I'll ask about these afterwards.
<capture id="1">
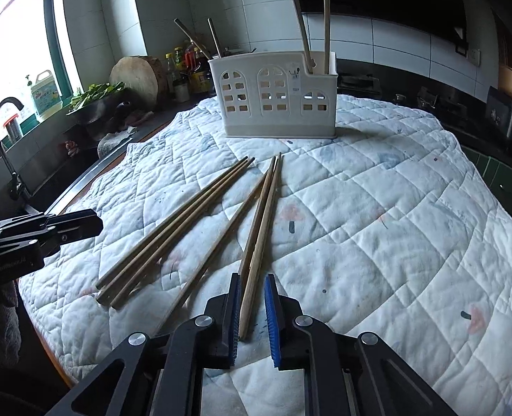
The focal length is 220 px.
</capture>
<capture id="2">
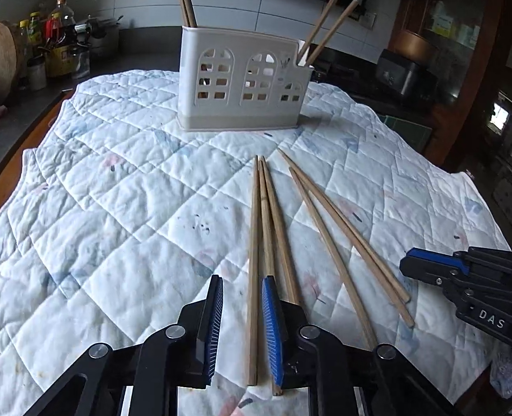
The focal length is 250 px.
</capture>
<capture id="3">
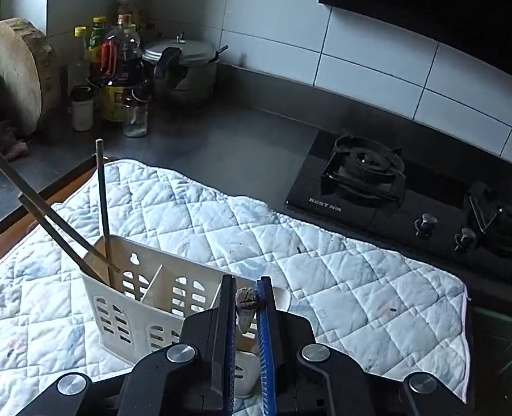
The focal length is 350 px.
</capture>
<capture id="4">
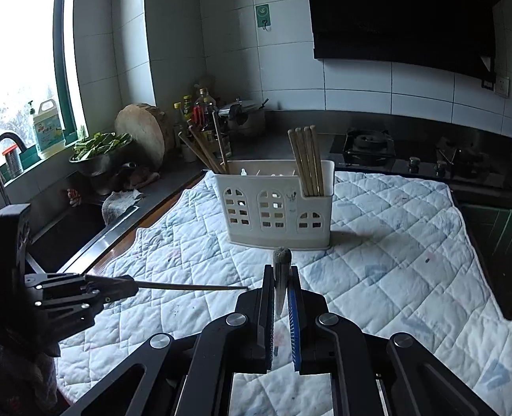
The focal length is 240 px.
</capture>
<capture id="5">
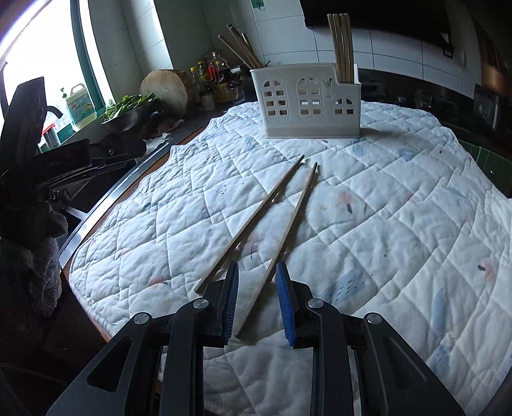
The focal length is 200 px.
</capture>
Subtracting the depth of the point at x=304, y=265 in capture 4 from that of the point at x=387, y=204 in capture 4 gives 12cm.
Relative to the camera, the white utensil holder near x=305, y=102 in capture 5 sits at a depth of 29cm.
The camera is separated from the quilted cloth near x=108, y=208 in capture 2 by 21cm.
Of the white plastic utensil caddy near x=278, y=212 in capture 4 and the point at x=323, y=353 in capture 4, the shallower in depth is the point at x=323, y=353 in capture 4.
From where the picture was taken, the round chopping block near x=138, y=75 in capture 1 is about 65cm away.
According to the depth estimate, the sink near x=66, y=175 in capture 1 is 61cm from the camera.
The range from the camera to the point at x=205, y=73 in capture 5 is 81cm.
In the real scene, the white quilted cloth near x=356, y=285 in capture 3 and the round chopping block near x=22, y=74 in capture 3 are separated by 81cm, point to point.
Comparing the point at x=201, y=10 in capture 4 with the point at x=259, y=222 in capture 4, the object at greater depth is the point at x=201, y=10 in capture 4.
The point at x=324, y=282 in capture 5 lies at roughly 15cm from the camera.
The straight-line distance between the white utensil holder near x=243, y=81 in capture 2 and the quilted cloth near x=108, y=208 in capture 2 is 23cm.
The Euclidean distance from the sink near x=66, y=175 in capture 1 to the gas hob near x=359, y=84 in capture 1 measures 122cm.
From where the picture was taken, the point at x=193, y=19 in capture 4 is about 100cm away.
